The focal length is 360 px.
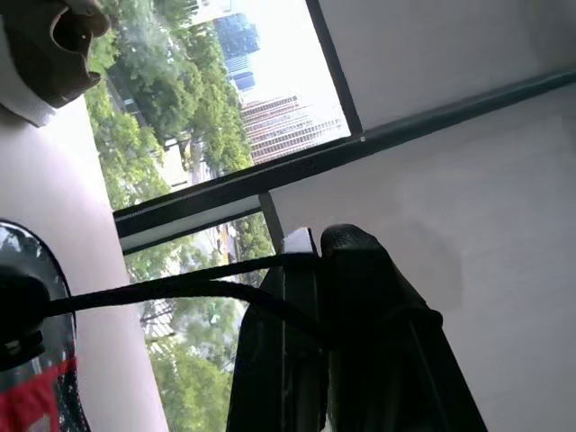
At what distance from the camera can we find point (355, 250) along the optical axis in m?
0.07

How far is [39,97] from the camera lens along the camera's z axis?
0.41 meters

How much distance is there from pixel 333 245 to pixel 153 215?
80.7cm

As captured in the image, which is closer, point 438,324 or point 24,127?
point 438,324

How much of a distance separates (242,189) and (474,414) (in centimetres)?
71.4

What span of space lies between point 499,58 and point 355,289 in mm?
927

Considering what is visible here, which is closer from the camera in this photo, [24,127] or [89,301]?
[89,301]

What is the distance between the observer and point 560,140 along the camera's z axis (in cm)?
79.6

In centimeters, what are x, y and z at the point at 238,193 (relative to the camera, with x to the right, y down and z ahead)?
(-9.6, -4.9, 75.9)

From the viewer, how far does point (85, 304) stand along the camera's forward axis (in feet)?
0.25

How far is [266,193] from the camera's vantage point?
73.2 cm

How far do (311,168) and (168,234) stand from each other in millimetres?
397

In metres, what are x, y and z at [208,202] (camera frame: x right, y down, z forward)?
(-0.167, -0.029, 0.795)

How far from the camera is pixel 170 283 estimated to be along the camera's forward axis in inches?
2.85

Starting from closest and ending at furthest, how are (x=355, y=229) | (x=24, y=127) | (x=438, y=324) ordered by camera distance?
1. (x=438, y=324)
2. (x=355, y=229)
3. (x=24, y=127)

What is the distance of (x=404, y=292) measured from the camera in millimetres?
66

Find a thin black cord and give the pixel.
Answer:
(163, 289)

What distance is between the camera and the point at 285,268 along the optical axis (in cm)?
7.2
